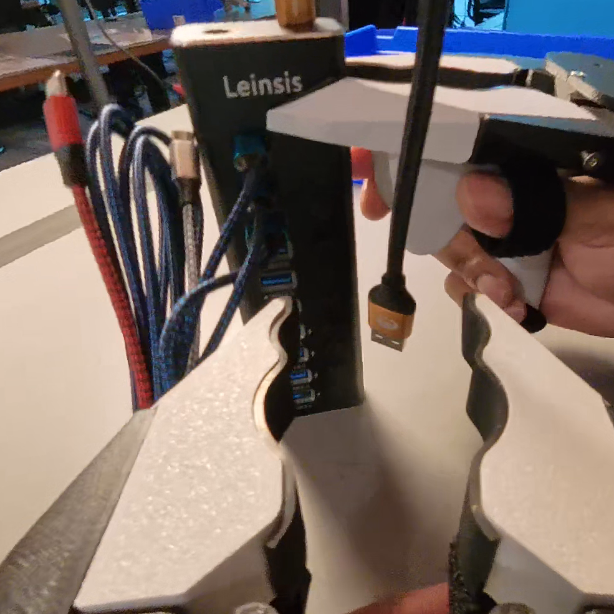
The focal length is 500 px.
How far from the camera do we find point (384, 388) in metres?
0.262

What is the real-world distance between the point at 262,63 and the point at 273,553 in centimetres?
13.9

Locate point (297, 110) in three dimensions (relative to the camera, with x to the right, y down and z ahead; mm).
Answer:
(-1, -58, 160)

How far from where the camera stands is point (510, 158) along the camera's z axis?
15.7cm

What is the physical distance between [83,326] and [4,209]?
23.6 cm

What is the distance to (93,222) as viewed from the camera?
6.12 inches

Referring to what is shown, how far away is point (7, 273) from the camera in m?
0.412

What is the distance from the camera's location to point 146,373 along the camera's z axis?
16.2 cm

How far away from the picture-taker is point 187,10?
2.385 metres

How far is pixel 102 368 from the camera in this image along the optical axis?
0.307 meters

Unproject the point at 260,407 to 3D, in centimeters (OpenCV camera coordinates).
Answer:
(-0.8, 2.0, 9.5)

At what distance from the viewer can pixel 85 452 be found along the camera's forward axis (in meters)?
0.254

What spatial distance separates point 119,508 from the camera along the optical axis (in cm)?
7.7

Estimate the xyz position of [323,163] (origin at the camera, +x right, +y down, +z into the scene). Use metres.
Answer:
(0.008, -0.048, 0.180)
